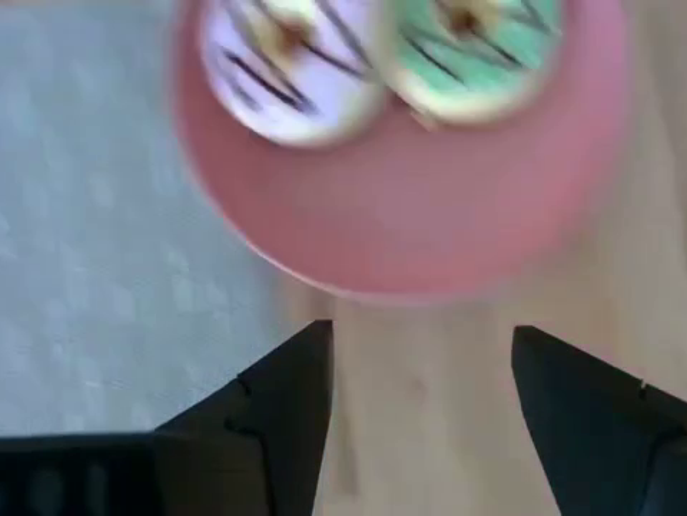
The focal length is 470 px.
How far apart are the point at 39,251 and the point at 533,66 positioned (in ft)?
0.92

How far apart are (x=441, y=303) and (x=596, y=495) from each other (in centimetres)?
17.8

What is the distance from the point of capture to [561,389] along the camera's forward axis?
80mm

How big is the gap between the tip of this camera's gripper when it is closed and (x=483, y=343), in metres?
0.15

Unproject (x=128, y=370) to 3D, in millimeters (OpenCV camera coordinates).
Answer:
(-113, 59, 254)

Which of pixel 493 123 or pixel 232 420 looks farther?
pixel 493 123

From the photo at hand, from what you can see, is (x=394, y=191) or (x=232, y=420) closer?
(x=232, y=420)

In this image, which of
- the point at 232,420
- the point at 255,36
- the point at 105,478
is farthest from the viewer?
the point at 255,36

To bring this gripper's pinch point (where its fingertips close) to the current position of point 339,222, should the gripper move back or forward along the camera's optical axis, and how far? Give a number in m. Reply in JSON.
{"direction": "forward", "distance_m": 0.143}

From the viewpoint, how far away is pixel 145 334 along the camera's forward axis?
25.6 centimetres

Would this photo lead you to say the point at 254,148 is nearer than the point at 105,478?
No

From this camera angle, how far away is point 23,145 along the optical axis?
271 millimetres

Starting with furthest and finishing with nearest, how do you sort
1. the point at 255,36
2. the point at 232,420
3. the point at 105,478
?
1. the point at 255,36
2. the point at 232,420
3. the point at 105,478

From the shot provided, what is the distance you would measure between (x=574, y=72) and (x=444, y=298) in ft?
0.49

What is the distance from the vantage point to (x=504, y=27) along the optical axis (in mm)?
225

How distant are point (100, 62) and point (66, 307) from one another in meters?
0.14

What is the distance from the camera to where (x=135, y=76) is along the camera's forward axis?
0.27 m

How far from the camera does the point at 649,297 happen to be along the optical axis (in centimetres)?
24.0

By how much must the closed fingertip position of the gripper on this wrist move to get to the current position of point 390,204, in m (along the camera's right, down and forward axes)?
(0.005, -0.049, 0.143)

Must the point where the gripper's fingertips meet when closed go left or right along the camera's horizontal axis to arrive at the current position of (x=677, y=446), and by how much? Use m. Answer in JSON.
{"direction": "right", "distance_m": 0.021}

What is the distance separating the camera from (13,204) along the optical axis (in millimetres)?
268

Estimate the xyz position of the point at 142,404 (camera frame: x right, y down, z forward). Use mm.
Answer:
(-105, 77, 252)

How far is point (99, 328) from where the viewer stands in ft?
0.84

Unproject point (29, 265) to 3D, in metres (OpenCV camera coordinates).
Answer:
(-0.167, 0.004, 0.263)

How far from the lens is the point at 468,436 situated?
239mm

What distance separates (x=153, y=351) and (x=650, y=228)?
28.0 cm
